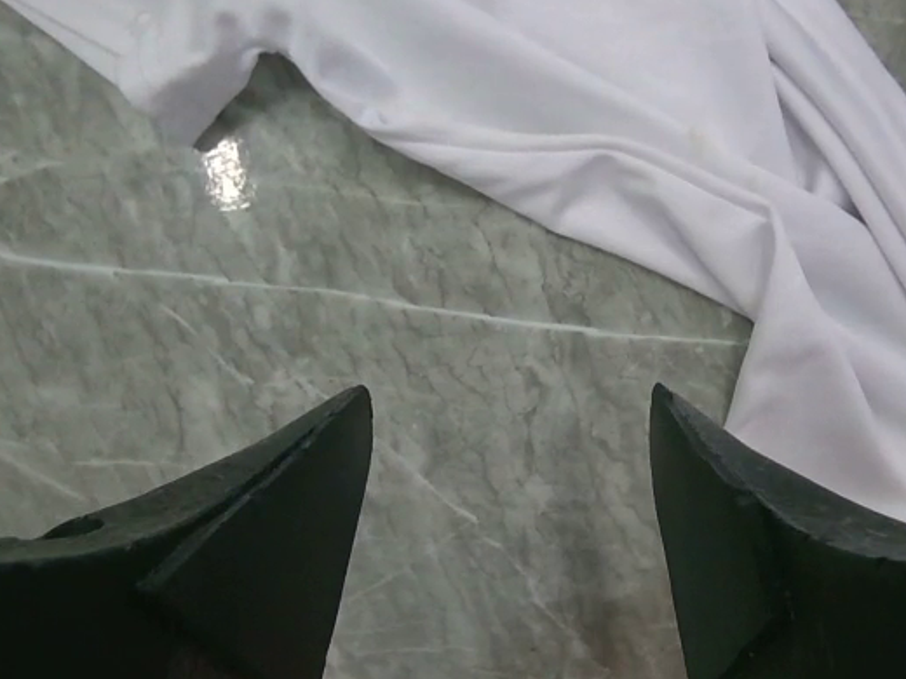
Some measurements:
side-to-side offset of the white cloth at pixel (640, 75) from fingertips -> Probably 1.8 in to the right.
Distance the end effector must still advance to come level with the white cloth at pixel (640, 75)? -> The white cloth at pixel (640, 75): 6.2 in.
